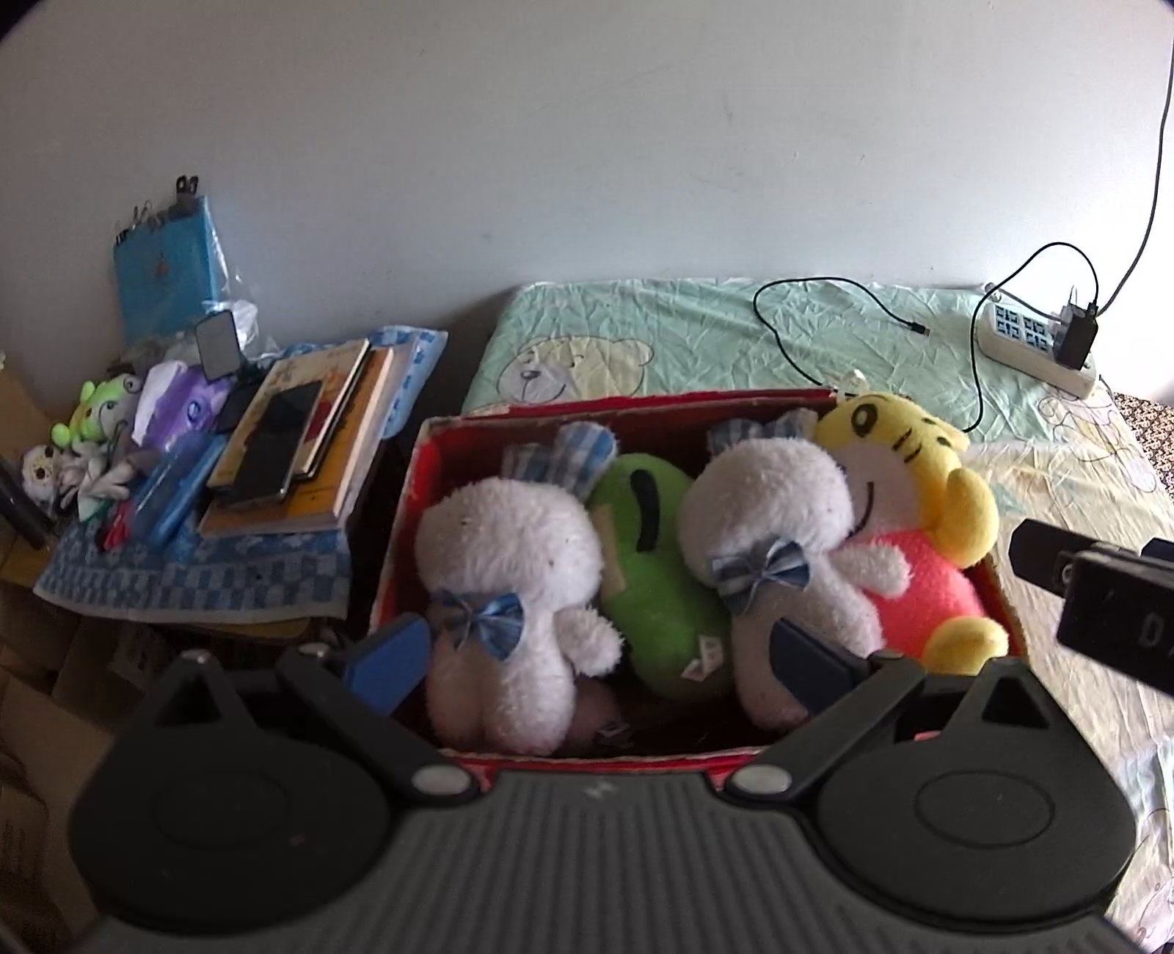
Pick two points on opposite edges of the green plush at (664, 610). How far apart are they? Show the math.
Real size ≈ 12.1 cm
Edges: (622, 455), (689, 701)
Apparent size = sqrt((689 - 622)^2 + (701 - 455)^2) = 255 px
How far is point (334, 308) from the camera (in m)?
0.677
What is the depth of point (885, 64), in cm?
39.6
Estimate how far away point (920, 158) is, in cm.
47.4
